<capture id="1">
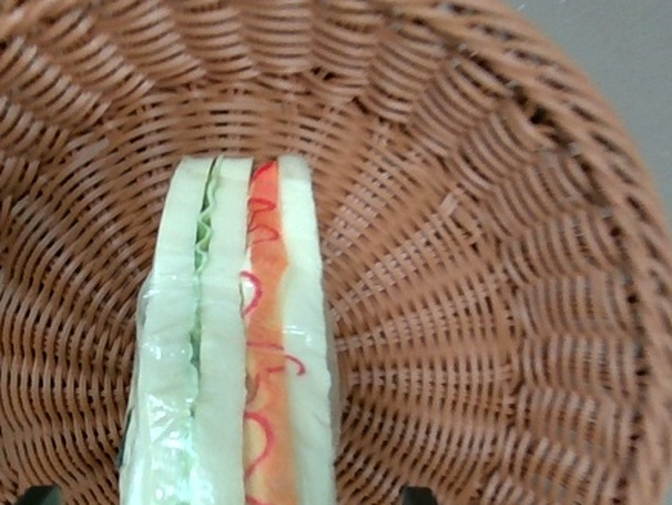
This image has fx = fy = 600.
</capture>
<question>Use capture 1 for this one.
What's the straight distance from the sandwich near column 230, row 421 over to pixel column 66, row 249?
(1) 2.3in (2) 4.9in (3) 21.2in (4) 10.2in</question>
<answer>(2)</answer>
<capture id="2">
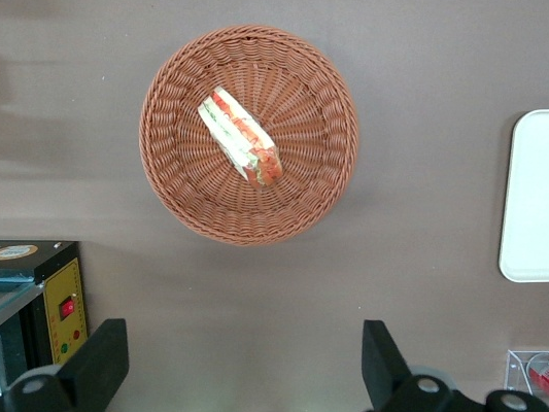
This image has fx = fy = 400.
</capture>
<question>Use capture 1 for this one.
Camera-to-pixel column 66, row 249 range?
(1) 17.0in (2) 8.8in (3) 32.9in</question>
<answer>(2)</answer>
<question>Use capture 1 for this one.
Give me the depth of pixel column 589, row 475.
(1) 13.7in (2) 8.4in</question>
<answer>(2)</answer>
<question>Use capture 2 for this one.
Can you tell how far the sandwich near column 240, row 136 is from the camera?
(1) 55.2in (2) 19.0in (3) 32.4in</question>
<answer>(2)</answer>
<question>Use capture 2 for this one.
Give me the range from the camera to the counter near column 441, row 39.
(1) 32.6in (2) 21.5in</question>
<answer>(2)</answer>
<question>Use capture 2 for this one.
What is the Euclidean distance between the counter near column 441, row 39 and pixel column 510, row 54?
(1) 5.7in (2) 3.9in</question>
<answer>(2)</answer>
